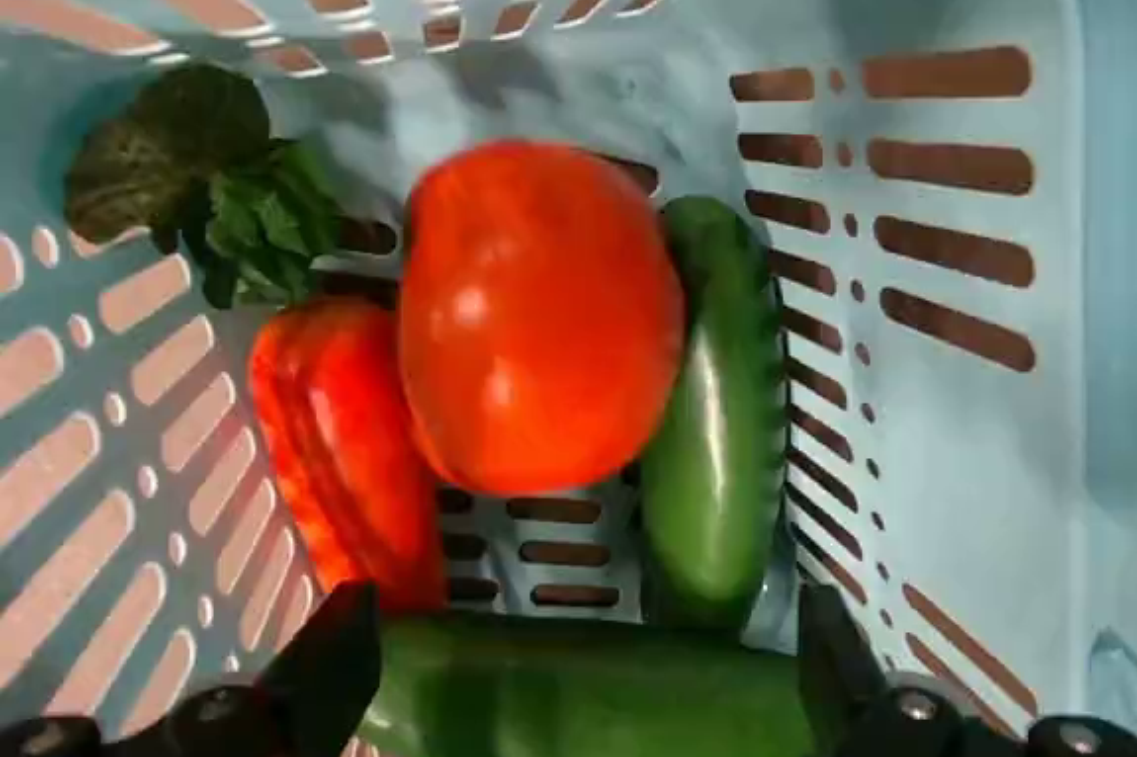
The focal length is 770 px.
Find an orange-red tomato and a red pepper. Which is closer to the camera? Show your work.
Orange-red tomato: at (532, 315), depth ~ 16.6 cm
Red pepper: at (347, 443), depth ~ 19.6 cm
Compare the depths: 16.6 < 19.6
Closer to the camera: orange-red tomato
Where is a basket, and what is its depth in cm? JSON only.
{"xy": [989, 145], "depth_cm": 13.4}
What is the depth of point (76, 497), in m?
0.132
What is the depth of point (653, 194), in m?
0.243
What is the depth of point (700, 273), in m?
0.217
